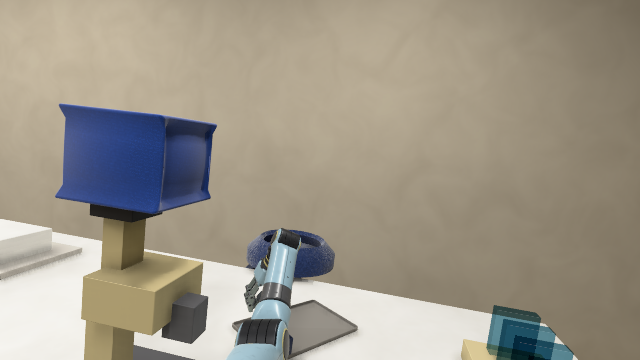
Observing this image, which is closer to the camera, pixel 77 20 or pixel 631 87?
pixel 631 87

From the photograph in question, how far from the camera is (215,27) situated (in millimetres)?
3011

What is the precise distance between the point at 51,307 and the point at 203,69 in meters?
2.368

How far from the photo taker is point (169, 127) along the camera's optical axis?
0.660m

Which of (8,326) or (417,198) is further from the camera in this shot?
(417,198)

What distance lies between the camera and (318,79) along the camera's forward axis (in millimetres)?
2884

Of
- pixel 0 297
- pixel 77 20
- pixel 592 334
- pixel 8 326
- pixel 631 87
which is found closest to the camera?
pixel 8 326

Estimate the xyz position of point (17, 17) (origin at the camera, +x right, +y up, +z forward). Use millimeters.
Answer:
(-2890, 1553, 3367)

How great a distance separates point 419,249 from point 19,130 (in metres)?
3.950

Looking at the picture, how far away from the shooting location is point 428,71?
2.722 m

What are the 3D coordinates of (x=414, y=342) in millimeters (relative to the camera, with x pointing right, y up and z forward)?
(317, -545, 1182)

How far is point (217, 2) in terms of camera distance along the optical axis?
9.811 ft

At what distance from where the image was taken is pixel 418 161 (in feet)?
9.151

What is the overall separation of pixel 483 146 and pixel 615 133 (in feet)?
2.907

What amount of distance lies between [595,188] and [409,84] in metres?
1.552

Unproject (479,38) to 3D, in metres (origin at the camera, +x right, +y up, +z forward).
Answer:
(1.194, 1.059, 2.638)

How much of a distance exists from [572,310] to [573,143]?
4.131ft

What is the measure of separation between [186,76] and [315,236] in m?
2.065

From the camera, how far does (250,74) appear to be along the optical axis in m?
2.987

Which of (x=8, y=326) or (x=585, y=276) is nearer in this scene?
(x=8, y=326)

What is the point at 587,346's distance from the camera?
2668mm

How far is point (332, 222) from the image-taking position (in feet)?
9.702

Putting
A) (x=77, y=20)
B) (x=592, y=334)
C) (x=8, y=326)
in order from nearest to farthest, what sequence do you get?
(x=8, y=326)
(x=592, y=334)
(x=77, y=20)
